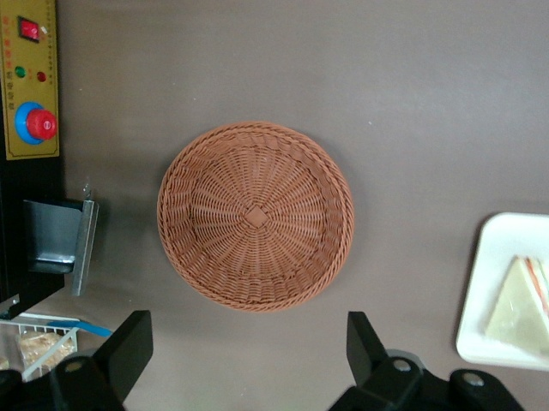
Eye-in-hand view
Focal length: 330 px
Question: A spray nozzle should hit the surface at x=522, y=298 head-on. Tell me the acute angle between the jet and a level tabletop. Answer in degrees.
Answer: 87°

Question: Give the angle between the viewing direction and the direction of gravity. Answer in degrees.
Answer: 15°

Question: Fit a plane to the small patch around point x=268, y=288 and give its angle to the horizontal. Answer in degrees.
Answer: 47°

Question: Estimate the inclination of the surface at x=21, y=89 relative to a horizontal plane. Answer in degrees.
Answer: 88°

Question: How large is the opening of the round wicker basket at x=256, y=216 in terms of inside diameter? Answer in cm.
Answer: 27.3cm

